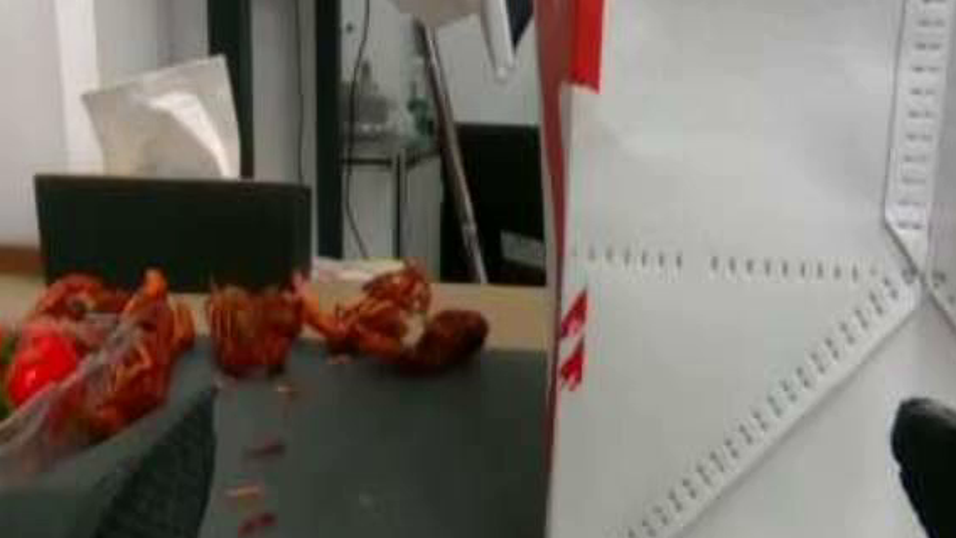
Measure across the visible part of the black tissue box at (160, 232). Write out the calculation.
True span ≈ 24.5 cm
Edge pixels: (39, 229), (309, 237)
Span in pixels = √((309 - 39)² + (237 - 229)²) = 270 px
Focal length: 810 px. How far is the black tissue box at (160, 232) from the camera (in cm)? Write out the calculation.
Distance = focal length × true span / span in pixels = 810 × 24.5 / 270 = 73.5 cm
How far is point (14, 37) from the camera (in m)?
0.780
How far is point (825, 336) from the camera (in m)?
0.229
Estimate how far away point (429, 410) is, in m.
0.483
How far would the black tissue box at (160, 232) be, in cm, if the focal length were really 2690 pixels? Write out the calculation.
Distance = focal length × true span / span in pixels = 2690 × 24.5 / 270 = 244.1 cm
